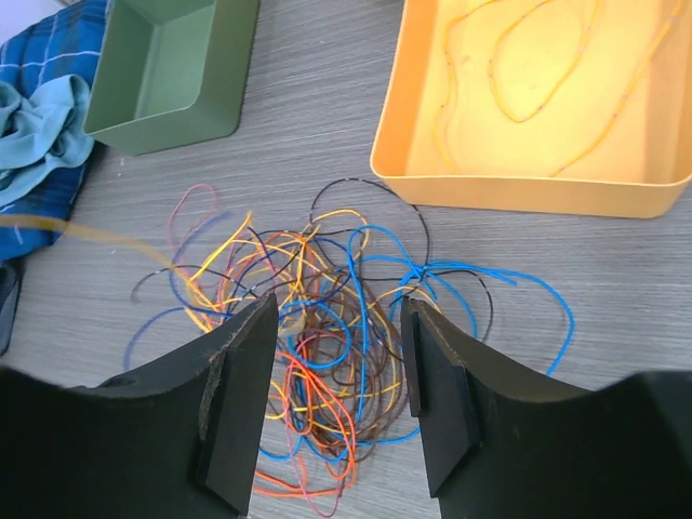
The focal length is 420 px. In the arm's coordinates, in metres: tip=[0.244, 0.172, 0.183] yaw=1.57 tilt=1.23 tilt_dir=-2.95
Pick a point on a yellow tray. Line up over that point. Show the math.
Yellow tray: pixel (635, 173)
Where the gripper would land: (458, 350)
Gap right in the picture ≈ 0.122 m
Gap up in the picture ≈ 0.106 m
Picture right, in the arm's axes = (cos(yaw), sin(yaw)) = (cos(1.57), sin(1.57)) = (0.001, 1.000)
Picture up, in the arm's axes = (-sin(yaw), cos(yaw)) = (-1.000, 0.001)
Move = gap right · picture right + gap up · picture up = 0.122 · (0.001, 1.000) + 0.106 · (-1.000, 0.001) = (-0.106, 0.122) m
New position = tip + move = (0.244, 0.172) + (-0.106, 0.122) = (0.138, 0.294) m
Distance to move = √((-0.106)² + 0.122²) = 0.162 m
Lined up before the move (within 0.02 m)? 0.162 ≥ 0.02, so no
